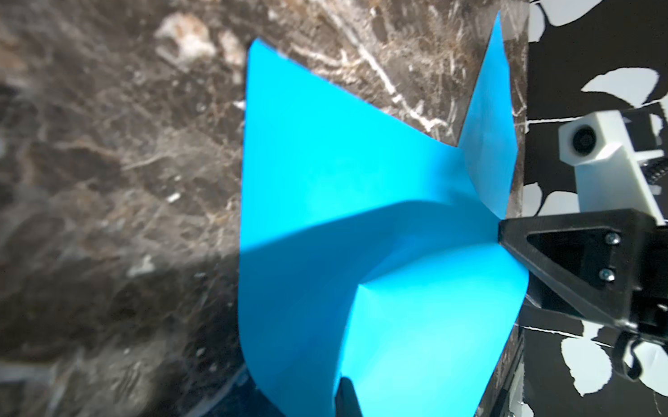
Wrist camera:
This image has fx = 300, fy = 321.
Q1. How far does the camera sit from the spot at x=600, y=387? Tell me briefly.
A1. Close to 56.1 cm.

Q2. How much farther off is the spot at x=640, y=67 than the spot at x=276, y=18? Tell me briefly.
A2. 40.6 cm.

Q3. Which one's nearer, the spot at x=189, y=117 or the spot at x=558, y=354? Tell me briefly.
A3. Should be the spot at x=189, y=117.

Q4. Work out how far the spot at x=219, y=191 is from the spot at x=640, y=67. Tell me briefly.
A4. roughly 71.7 cm

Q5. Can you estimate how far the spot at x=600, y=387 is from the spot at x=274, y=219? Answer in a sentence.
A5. It's about 75.4 cm.

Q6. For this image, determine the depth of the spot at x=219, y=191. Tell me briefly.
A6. 9.3 cm from the camera.

